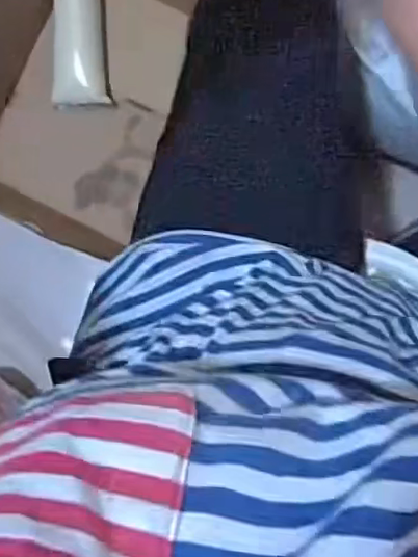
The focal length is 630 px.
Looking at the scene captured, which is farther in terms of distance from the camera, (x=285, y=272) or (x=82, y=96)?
(x=82, y=96)

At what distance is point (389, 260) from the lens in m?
0.539

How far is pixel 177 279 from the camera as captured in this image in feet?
1.461

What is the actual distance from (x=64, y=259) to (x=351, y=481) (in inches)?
29.48

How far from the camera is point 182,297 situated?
1.431 feet

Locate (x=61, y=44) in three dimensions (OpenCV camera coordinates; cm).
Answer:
(-19.9, -31.7, 81.9)

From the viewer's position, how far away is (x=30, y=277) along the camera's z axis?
92.3cm

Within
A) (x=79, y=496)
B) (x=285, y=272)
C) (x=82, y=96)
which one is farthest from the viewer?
(x=82, y=96)

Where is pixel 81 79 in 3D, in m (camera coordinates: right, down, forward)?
(-0.172, -0.270, 0.826)

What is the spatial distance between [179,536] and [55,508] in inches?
1.52

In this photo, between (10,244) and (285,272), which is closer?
(285,272)

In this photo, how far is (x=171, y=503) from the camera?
8.23 inches

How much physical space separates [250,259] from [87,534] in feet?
0.883

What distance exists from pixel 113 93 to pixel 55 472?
2.355 ft

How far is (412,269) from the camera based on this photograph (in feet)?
1.755

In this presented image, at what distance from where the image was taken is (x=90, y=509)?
0.198 m

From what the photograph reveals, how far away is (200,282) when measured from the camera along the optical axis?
441mm

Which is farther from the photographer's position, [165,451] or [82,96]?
[82,96]

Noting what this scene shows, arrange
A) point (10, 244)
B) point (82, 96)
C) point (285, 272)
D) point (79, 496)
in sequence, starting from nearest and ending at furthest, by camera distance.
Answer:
point (79, 496)
point (285, 272)
point (82, 96)
point (10, 244)

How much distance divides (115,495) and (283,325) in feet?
0.584

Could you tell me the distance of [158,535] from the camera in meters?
0.202

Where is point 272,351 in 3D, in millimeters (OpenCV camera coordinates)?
(33, 37, 339)

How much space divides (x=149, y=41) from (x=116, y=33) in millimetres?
47
